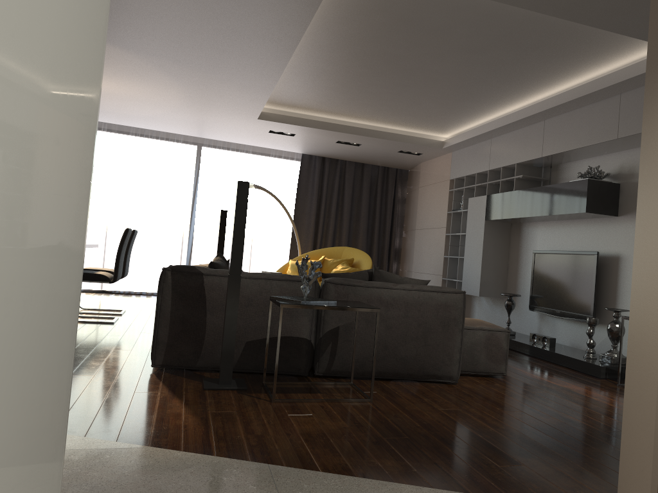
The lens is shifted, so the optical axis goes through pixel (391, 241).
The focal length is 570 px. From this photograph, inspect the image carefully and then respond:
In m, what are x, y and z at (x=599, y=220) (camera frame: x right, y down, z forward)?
(2.10, -0.21, 5.68)

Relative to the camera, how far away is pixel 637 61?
15.5 feet

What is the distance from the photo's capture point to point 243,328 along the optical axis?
12.4 feet

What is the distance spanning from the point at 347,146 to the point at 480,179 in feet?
7.06

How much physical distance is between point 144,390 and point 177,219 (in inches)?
245

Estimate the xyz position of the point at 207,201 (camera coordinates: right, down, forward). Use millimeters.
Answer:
(-2998, -639, 9247)

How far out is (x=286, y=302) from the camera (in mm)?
3265

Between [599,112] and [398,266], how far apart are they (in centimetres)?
564

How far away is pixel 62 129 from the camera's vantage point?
92 centimetres

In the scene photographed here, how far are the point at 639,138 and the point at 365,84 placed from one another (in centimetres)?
275

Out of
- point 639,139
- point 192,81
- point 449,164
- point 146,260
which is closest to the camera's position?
point 639,139

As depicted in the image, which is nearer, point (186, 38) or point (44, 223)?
point (44, 223)

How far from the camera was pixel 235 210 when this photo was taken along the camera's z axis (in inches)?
137

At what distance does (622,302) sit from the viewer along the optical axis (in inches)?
208

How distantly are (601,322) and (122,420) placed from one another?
439 cm

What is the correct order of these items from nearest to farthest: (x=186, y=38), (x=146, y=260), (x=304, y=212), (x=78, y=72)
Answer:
(x=78, y=72) → (x=186, y=38) → (x=146, y=260) → (x=304, y=212)

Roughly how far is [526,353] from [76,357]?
13.4 ft

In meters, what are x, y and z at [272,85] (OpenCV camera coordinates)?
(-1.18, -1.55, 5.63)

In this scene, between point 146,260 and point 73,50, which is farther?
point 146,260

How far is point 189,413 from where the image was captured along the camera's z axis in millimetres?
2865

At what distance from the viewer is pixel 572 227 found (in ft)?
20.0

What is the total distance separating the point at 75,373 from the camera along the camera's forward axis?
349 cm

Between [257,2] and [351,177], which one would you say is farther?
[351,177]
